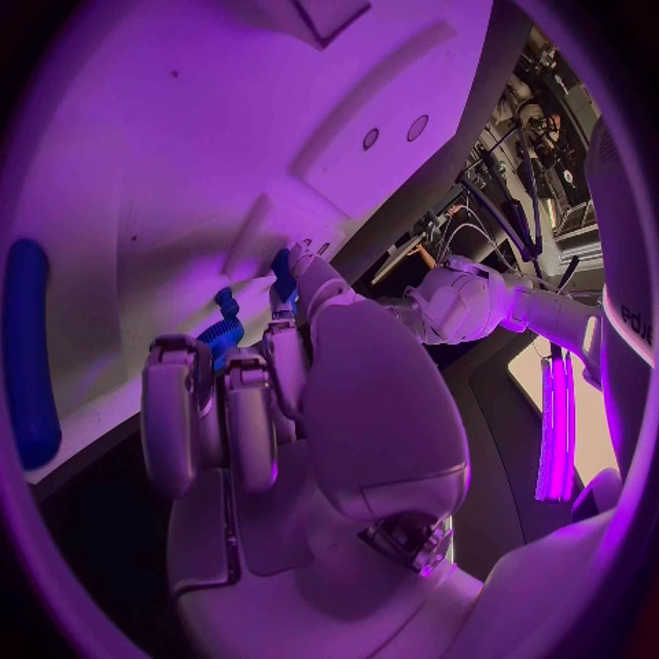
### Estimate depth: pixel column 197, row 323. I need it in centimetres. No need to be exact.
13 cm.

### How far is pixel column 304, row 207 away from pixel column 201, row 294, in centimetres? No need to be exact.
8 cm.

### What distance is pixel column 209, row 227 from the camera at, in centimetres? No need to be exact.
7 cm.

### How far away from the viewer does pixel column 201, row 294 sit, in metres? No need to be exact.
0.11 m.

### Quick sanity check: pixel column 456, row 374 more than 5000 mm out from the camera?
No.

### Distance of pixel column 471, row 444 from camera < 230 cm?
Yes.

